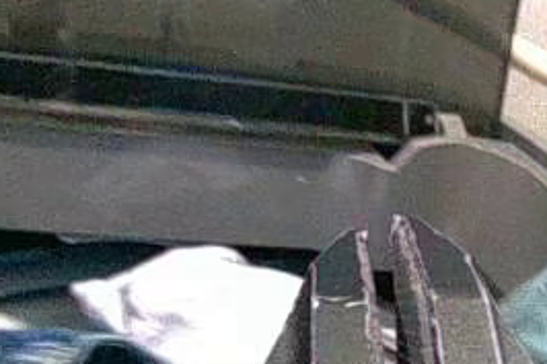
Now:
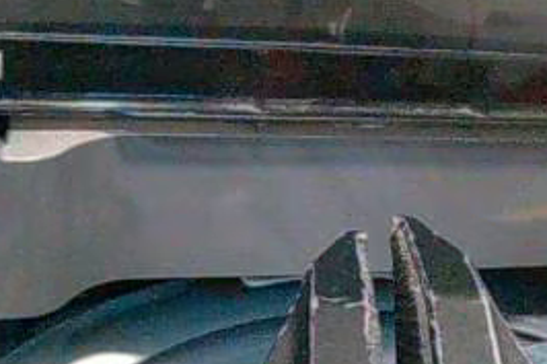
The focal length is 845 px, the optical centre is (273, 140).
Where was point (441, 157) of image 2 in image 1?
[209, 154]
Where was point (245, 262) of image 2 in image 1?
[63, 221]
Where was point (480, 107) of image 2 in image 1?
[244, 121]
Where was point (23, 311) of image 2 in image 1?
out of view
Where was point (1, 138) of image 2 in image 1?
out of view
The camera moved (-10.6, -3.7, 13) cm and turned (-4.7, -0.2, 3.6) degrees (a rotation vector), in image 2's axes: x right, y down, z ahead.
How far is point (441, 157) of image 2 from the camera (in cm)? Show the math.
In image 1: (209, 154)
Lens distortion: small
Without the rotation = (209, 154) rotated by (4.7, 0.2, -3.6) degrees = (211, 89)
Parallax in x = 211 - 441 = -230 px
Pixels from centre = 211 - 273 = -62 px
Depth = (focal length · move right - pixels from centre · move ahead) / parallax = (845 · (-10.6) - (-62) · 13) / (-230) = (-8957 - (-806)) / (-230) = -8151 / (-230) = 35.4 cm
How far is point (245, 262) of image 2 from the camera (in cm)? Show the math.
In image 1: (63, 221)
Lens distortion: small
Without the rotation = (63, 221) rotated by (4.7, 0.2, -3.6) degrees = (70, 164)
Parallax in x = 70 - 245 = -175 px
Pixels from centre = 70 - 273 = -203 px
Depth = (focal length · move right - pixels from centre · move ahead) / parallax = (845 · (-10.6) - (-203) · 13) / (-175) = (-8957 - (-2639)) / (-175) = -6318 / (-175) = 36.1 cm
